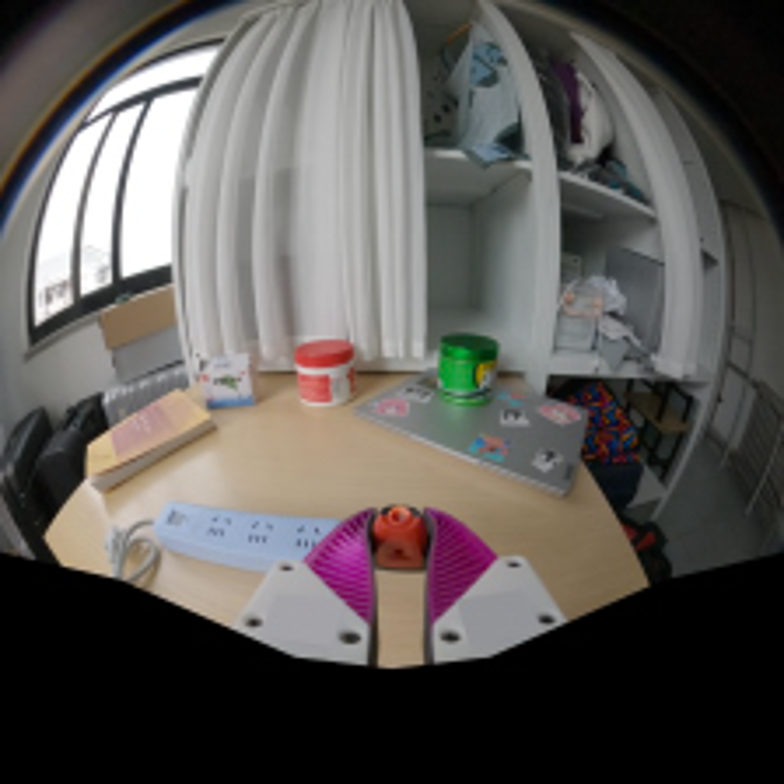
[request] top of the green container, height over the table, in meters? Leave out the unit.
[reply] 0.102
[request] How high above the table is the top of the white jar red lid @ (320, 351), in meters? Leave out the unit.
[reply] 0.090
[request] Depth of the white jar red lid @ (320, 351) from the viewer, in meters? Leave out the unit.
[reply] 0.464
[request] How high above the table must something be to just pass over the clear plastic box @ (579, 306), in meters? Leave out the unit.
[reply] 0.186
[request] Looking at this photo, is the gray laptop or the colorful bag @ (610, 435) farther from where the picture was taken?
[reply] colorful bag
